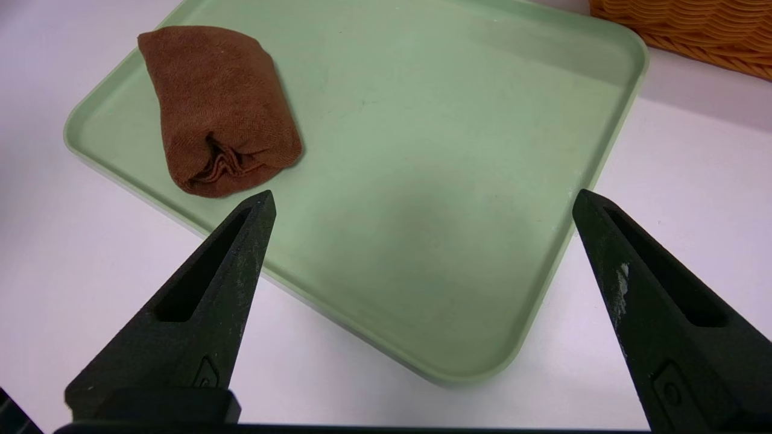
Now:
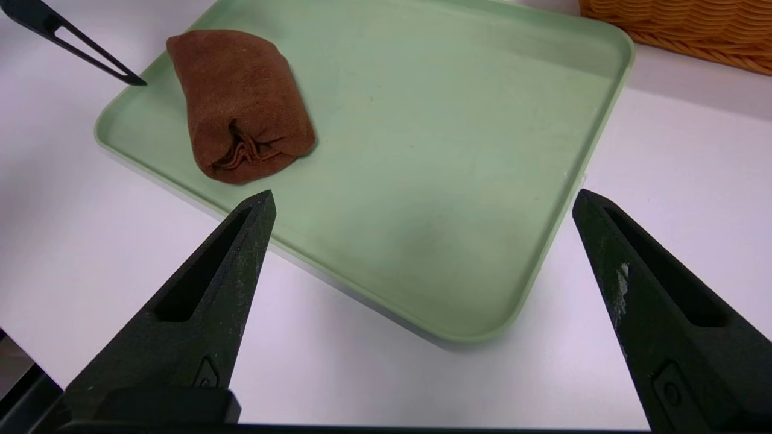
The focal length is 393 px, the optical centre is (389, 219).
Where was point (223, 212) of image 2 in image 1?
[203, 230]
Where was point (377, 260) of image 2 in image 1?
[367, 286]
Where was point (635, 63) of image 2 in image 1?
[649, 70]
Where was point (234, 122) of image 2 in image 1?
[211, 134]
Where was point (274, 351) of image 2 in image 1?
[257, 384]
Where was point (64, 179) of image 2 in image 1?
[32, 185]
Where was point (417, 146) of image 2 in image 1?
[412, 158]
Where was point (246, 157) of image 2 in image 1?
[227, 169]
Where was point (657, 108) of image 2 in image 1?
[670, 121]
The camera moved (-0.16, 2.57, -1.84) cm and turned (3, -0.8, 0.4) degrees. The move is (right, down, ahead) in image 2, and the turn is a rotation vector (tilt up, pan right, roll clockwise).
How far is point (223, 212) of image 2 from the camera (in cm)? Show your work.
In image 1: (203, 230)
Lens distortion: small
Without the rotation = (203, 230) rotated by (-3, 0.8, -0.4) degrees = (209, 252)
Shift in y = 252 - 212 = 40 px
Pixels from centre = 252 - 219 = 33 px
Depth = (focal length * move down - pixels from centre * move ahead) / shift = (393 * 2.57 - 33 * (-1.84)) / 40 = (1010.01 - (-60.72)) / 40 = 1070.73 / 40 = 26.8 cm
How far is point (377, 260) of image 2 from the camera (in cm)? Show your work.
In image 1: (367, 286)
Lens distortion: small
Without the rotation = (367, 286) rotated by (-3, 0.8, -0.4) degrees = (373, 307)
Shift in y = 307 - 260 = 47 px
Pixels from centre = 307 - 219 = 88 px
Depth = (focal length * move down - pixels from centre * move ahead) / shift = (393 * 2.57 - 88 * (-1.84)) / 47 = (1010.01 - (-161.92)) / 47 = 1171.93 / 47 = 24.9 cm
